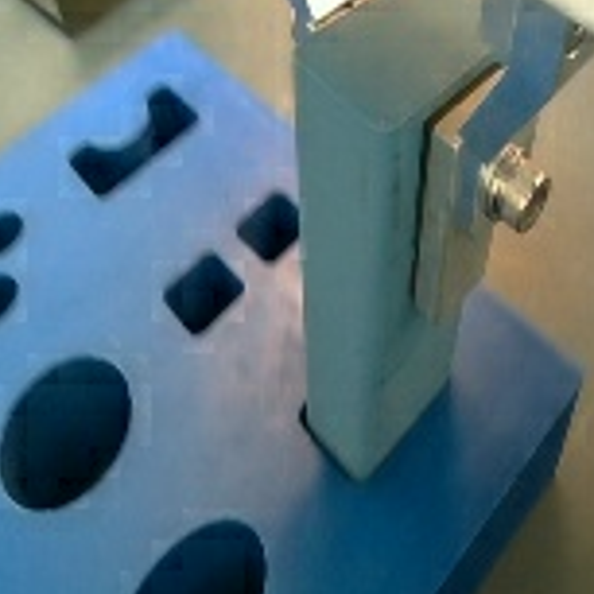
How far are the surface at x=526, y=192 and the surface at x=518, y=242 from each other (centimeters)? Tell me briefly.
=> Best guess: 18.4 centimetres.
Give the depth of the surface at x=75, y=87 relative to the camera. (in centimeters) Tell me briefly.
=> About 38.8 centimetres.
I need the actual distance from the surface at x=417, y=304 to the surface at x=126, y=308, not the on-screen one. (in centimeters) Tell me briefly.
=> Around 12.0 centimetres, point to point.
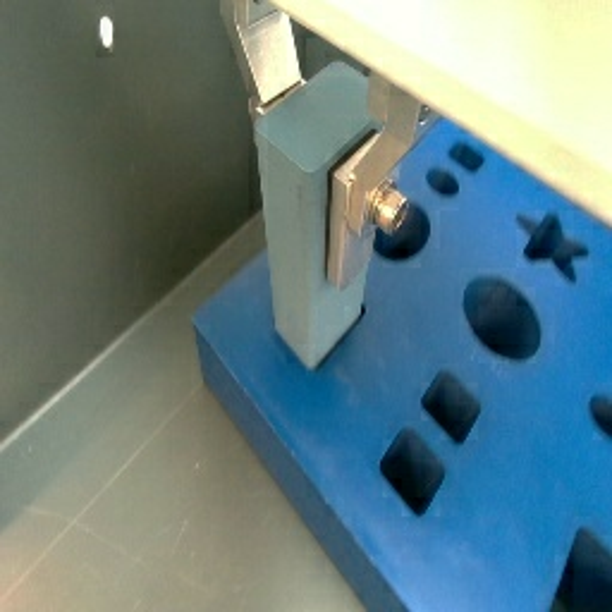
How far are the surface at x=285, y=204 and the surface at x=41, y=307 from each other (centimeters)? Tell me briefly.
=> Best guess: 15.5 centimetres.
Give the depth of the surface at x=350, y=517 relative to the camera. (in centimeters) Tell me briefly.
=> About 15.4 centimetres.
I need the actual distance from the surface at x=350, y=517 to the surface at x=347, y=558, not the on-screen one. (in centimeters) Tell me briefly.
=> Around 2.5 centimetres, point to point.
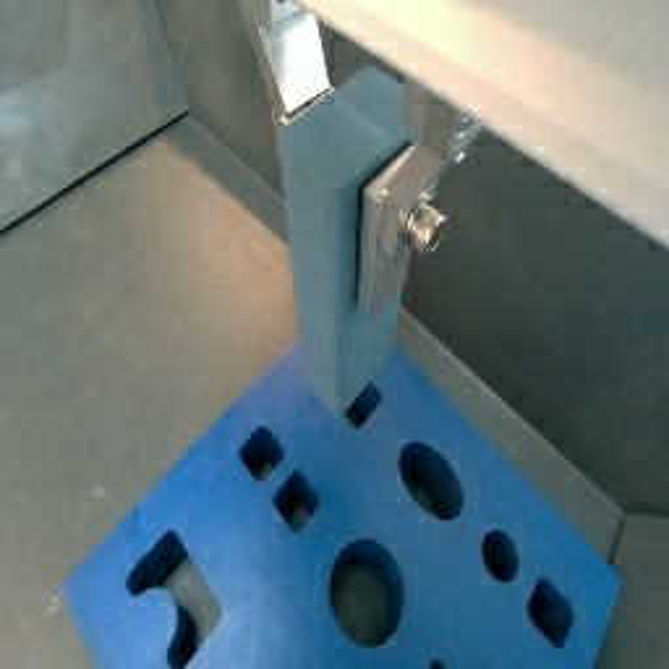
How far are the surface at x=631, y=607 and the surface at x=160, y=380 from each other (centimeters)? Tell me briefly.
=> Best guess: 36.0 centimetres.
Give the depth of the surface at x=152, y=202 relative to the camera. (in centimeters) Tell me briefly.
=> About 42.9 centimetres.
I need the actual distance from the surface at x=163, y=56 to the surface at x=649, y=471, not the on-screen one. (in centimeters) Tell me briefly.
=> Around 56.1 centimetres, point to point.
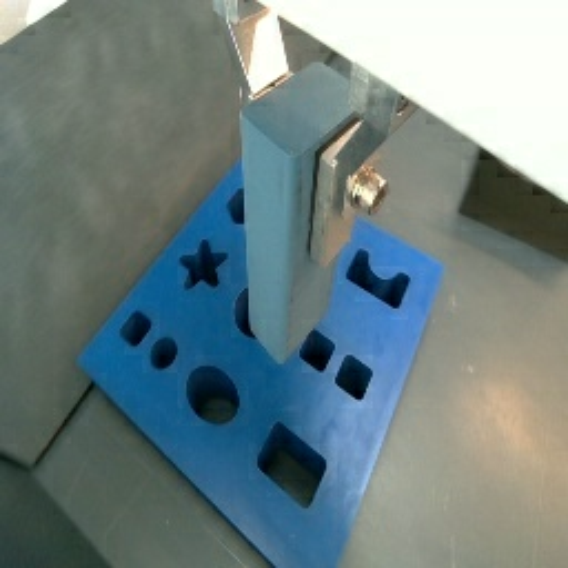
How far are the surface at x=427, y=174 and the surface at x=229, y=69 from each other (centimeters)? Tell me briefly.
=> Best guess: 27.1 centimetres.
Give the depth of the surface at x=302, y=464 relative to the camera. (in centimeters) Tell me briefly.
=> About 28.0 centimetres.
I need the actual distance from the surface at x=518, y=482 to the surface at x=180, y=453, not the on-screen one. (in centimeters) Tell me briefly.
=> Around 26.4 centimetres, point to point.
